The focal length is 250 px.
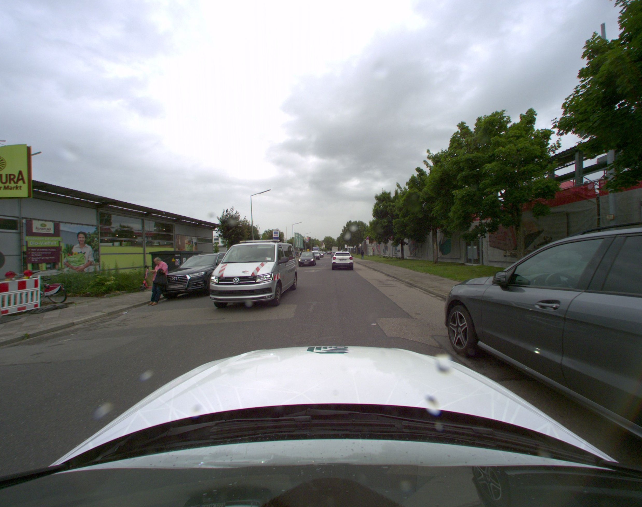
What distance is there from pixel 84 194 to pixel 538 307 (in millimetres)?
18427

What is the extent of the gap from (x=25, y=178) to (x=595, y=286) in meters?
13.7

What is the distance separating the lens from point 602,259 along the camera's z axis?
6.54 ft

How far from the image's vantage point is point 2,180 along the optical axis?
8265 millimetres

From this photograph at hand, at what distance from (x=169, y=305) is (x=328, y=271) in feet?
38.6

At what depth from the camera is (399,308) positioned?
22.3ft

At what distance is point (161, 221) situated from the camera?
21196 mm

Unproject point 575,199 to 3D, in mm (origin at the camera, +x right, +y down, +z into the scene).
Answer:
(11685, -2450, 11355)

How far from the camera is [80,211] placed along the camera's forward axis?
14.5 meters

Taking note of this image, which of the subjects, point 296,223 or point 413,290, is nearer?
point 413,290

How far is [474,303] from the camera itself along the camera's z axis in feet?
11.1

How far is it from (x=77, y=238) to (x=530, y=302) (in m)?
19.5

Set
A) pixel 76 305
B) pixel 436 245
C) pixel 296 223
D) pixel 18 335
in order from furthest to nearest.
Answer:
pixel 296 223 > pixel 436 245 > pixel 76 305 > pixel 18 335

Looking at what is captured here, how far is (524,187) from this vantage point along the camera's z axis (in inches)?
424

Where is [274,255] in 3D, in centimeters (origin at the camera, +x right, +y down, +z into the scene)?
(-165, 8, 895)

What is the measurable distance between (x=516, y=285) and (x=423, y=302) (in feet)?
16.8

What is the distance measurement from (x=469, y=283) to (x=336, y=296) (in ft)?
17.0

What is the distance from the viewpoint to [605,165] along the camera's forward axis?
6.68 meters

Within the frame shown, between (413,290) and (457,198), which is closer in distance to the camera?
(413,290)

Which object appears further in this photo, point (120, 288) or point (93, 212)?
point (93, 212)

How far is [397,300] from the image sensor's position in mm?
7970

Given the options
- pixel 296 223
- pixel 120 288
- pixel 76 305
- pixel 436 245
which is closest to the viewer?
pixel 76 305

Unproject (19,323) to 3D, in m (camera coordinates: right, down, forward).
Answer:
(-7.91, 1.80, 6.75)
